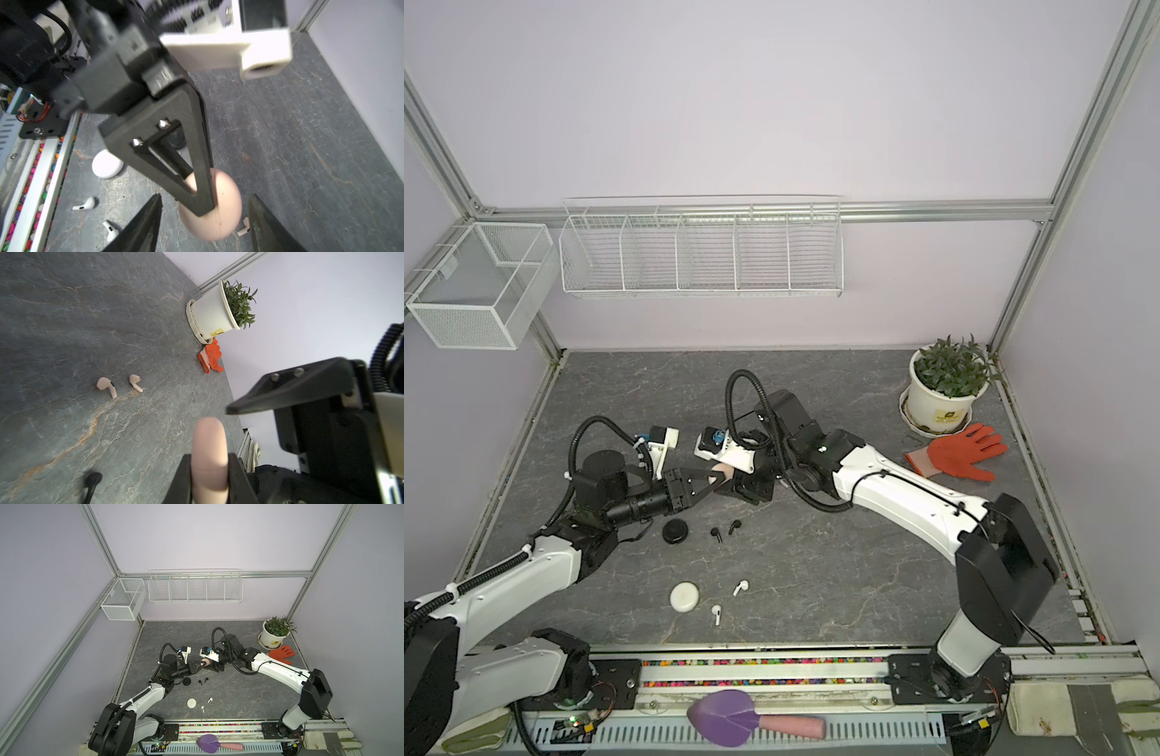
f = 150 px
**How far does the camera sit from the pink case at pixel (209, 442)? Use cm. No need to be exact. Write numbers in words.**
Eight centimetres.

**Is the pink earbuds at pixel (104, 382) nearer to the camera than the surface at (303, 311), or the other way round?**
The pink earbuds at pixel (104, 382).

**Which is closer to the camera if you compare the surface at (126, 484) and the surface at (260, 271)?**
The surface at (126, 484).

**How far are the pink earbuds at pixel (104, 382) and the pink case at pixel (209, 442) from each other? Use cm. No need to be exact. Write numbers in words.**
Nineteen centimetres.

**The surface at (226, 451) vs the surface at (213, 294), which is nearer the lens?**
The surface at (226, 451).

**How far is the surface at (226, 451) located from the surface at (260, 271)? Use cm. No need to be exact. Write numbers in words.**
Eighty-three centimetres.

